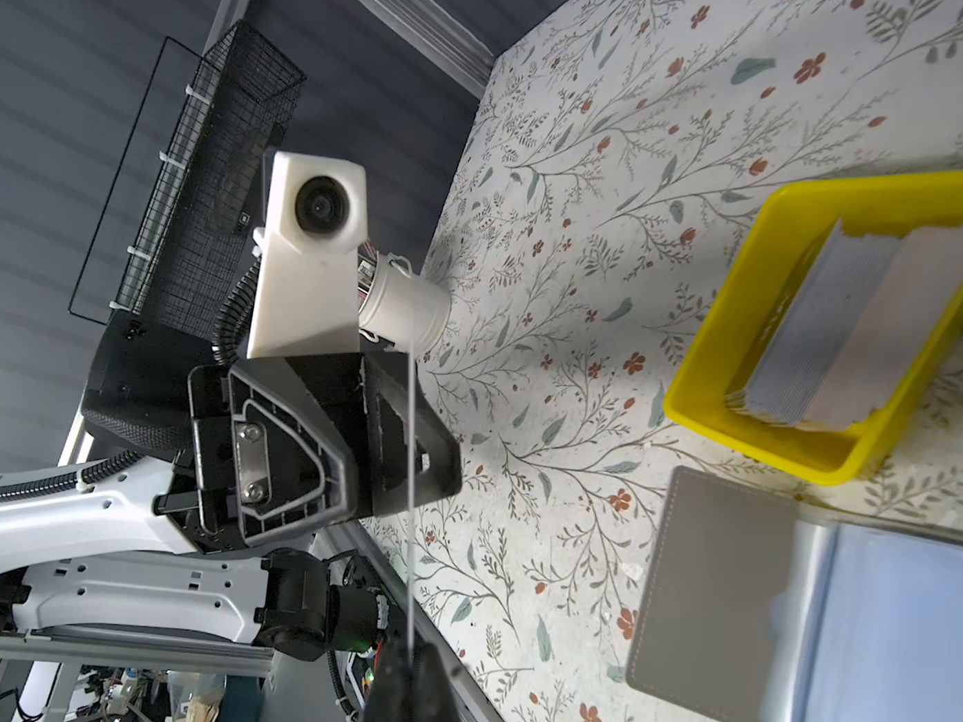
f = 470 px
1. Which thirds line would the yellow tray at (894, 204) have to cross the centre of the frame to reach: left or right?
left
2. Scanning sideways across the image, starting from which edge, left or right, would the grey card holder at (701, 650) turn up later?
left
